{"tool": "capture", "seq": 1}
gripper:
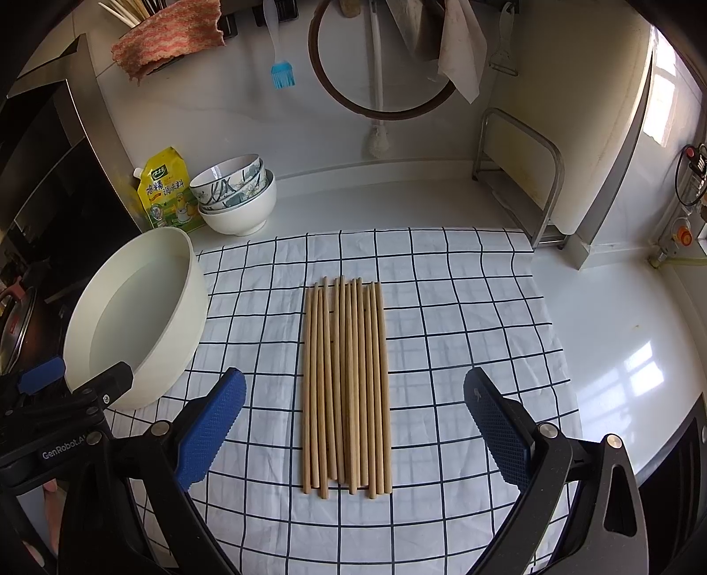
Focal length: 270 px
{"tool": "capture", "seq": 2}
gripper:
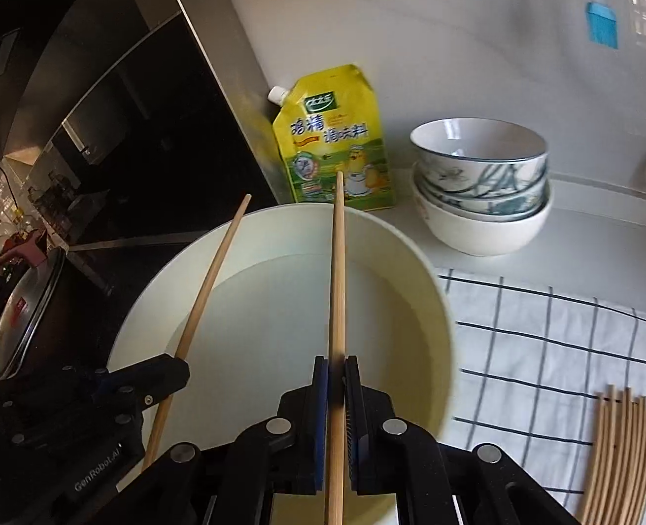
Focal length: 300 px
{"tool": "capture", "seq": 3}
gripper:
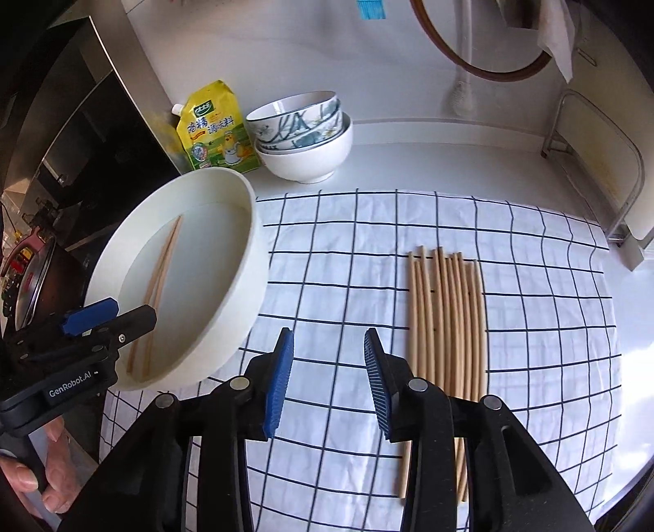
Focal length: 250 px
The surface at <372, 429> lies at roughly 7.2 inches from the camera.
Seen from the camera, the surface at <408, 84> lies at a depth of 11.0 inches.
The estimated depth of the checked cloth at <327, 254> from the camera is 10.8 inches.
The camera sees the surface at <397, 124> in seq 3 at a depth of 13.2 inches.
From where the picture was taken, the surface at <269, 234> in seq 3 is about 12.0 inches away.
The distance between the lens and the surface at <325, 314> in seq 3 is 9.5 inches.
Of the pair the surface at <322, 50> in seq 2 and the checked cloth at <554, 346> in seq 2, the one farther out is the surface at <322, 50> in seq 2.
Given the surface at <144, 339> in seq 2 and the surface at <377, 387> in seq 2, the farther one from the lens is the surface at <144, 339> in seq 2.
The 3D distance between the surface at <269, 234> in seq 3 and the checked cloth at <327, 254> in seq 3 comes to 3.3 inches.
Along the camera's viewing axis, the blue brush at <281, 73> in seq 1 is 10.2 inches out.
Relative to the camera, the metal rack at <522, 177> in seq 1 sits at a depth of 13.0 inches.
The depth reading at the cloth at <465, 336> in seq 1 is 11.2 inches.
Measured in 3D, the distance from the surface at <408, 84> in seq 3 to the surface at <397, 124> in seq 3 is 2.8 inches.
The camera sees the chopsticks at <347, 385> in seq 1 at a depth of 10.2 inches.
